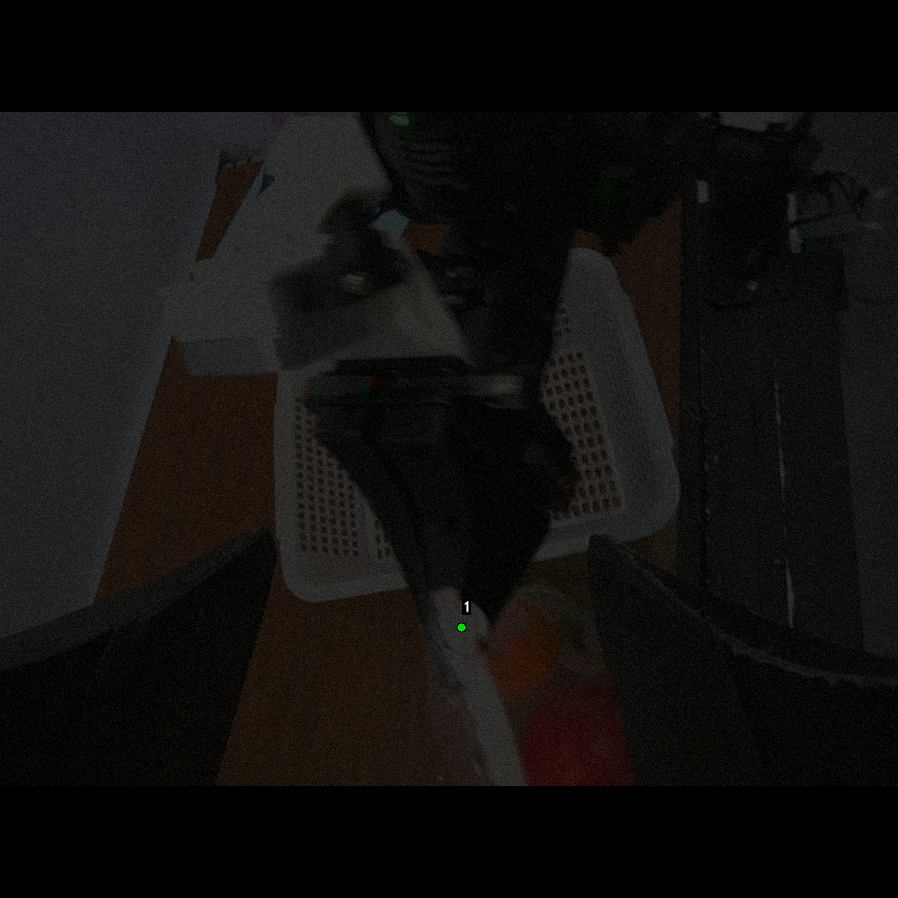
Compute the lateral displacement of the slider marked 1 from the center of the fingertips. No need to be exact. Looks like 1 centimeter to the right.
